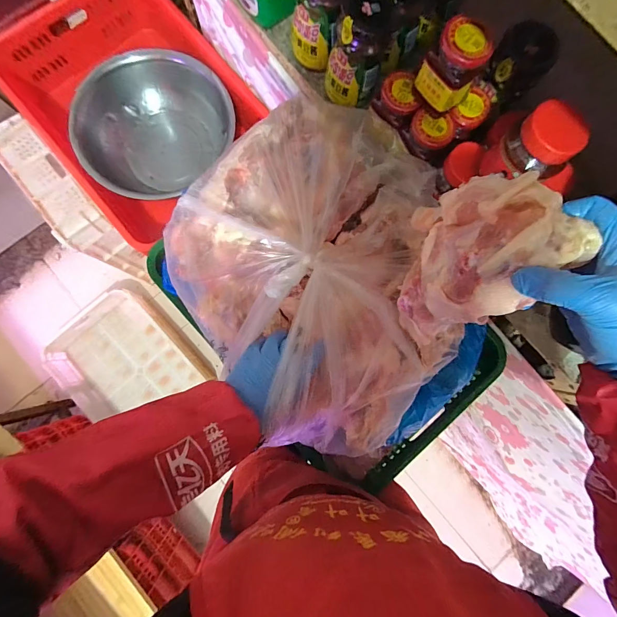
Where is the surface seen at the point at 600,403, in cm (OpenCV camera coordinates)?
(22.1, 7.2, 24.6)

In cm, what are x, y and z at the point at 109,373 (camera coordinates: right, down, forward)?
(-80.8, 26.6, 134.2)

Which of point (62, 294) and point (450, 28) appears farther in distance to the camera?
point (62, 294)

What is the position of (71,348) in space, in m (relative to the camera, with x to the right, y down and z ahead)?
(-0.947, 0.160, 1.323)

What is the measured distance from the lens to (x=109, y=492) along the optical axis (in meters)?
0.271

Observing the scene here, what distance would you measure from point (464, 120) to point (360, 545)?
0.605 meters

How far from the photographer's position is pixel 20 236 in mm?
1370

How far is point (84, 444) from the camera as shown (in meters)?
0.273

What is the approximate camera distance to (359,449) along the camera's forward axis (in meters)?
0.429

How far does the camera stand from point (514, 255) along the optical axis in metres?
0.248

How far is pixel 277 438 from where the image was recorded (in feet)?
1.257

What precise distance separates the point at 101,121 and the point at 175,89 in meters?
0.210

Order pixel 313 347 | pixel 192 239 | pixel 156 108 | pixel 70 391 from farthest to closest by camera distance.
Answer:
1. pixel 70 391
2. pixel 156 108
3. pixel 192 239
4. pixel 313 347

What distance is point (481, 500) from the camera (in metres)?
1.379

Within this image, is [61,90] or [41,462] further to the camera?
[61,90]

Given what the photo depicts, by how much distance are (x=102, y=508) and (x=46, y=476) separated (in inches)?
2.03

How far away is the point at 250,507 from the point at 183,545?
94.8 centimetres

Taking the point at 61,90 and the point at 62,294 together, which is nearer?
the point at 61,90

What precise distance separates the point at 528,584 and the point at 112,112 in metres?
2.227

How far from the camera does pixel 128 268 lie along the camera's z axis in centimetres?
117.9

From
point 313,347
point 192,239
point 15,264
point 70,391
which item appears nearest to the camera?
point 313,347

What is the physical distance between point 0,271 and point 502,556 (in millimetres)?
2387

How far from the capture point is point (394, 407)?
1.423ft
